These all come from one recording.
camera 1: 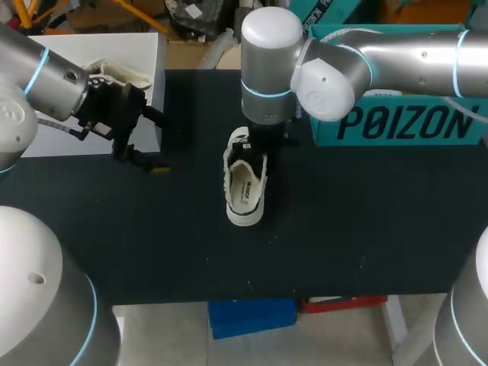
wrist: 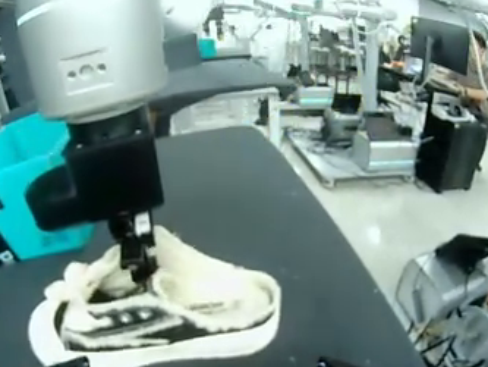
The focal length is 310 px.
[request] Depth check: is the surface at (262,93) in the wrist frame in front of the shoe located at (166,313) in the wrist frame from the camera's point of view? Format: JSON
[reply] {"result": false}
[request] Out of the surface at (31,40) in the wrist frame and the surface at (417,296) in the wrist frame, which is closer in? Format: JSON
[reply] {"result": "surface at (31,40) in the wrist frame"}
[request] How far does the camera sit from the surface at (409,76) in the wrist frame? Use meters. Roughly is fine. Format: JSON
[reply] {"result_m": 2.03}
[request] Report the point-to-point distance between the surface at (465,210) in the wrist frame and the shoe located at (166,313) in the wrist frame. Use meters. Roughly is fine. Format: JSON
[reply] {"result_m": 2.26}
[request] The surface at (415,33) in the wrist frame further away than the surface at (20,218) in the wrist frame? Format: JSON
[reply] {"result": true}
